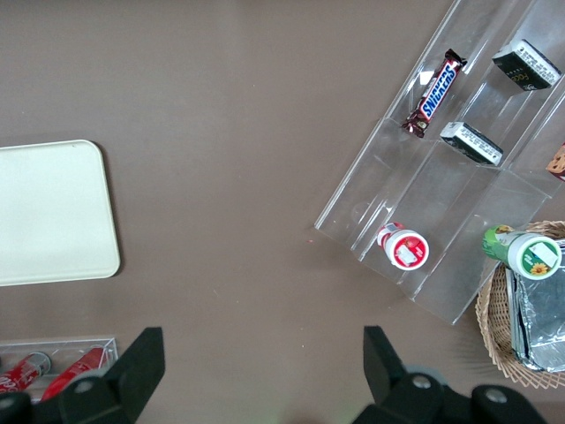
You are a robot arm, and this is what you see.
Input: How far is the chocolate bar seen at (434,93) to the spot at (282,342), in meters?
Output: About 0.499 m apart.
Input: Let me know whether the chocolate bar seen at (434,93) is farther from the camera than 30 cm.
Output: yes
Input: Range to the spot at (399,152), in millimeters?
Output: Roughly 603 mm.
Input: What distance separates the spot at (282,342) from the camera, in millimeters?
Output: The depth is 665 mm.
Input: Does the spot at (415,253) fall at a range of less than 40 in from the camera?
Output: yes
